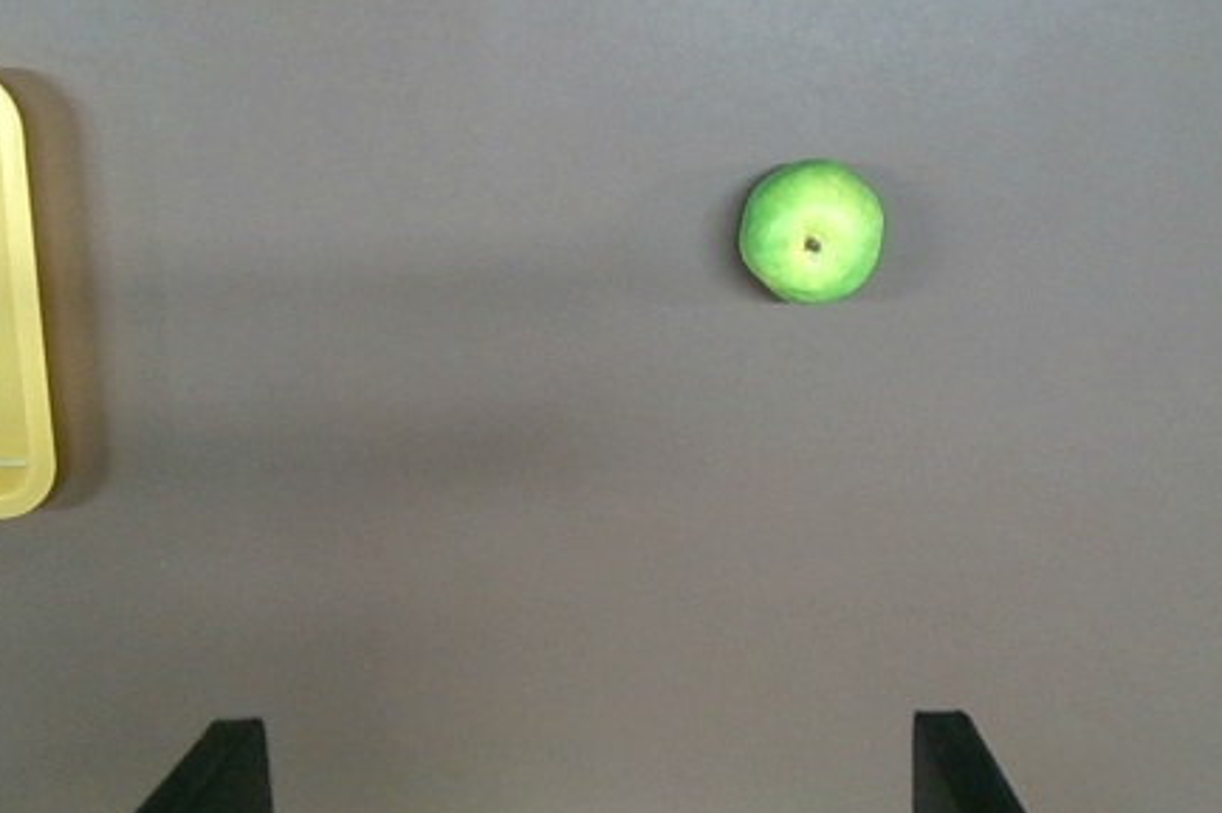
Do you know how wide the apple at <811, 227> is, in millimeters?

Probably around 75 millimeters.

